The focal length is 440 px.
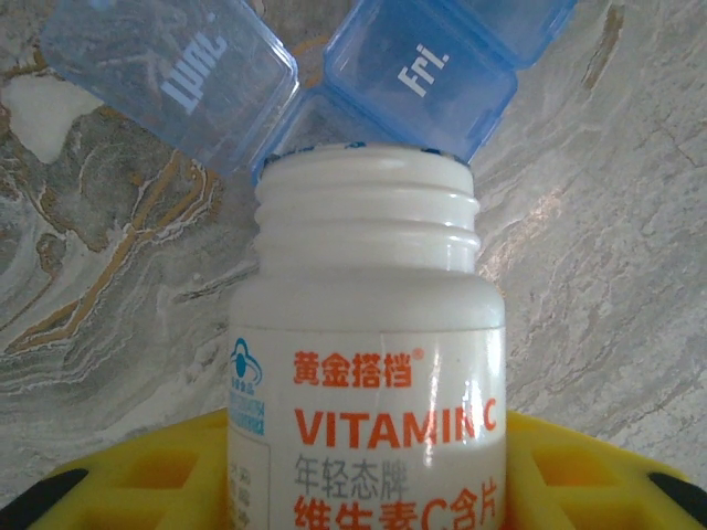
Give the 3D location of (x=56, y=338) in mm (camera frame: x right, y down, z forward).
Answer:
(-78, 19, 111)

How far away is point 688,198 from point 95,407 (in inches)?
7.37

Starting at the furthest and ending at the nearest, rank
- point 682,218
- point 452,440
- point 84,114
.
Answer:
point 682,218 > point 84,114 > point 452,440

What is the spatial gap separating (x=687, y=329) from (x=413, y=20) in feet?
0.443

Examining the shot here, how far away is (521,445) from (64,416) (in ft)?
0.376

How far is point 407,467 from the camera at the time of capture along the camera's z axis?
0.185 feet

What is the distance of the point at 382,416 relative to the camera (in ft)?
0.185

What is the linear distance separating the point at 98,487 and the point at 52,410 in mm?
70

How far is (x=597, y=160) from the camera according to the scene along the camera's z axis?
0.424 feet

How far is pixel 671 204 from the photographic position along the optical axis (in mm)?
136

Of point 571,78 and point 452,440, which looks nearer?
point 452,440

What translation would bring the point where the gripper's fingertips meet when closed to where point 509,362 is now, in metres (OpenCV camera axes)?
(0.046, -0.005, 0.042)

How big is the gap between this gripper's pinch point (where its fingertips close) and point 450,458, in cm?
3.7

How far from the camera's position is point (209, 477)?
2.50 inches

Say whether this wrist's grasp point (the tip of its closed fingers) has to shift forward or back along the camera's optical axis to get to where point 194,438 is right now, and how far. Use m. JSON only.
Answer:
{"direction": "back", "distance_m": 0.019}

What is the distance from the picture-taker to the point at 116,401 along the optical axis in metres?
0.116

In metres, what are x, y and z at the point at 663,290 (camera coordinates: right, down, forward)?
(0.100, 0.008, 0.141)

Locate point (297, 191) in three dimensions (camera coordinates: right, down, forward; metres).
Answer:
(-0.009, -0.011, 0.063)

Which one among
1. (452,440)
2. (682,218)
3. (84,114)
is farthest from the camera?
(682,218)

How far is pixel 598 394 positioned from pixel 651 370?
0.021 meters

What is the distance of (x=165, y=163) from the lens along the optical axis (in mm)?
109

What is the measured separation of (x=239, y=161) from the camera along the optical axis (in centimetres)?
11.0

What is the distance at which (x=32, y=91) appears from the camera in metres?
0.101

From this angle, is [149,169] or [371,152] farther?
[149,169]

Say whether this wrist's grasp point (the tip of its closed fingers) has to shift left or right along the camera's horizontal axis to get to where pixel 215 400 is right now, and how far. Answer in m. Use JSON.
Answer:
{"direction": "left", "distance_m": 0.041}

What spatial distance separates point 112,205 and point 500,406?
0.330 feet

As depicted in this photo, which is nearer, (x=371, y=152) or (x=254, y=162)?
(x=371, y=152)
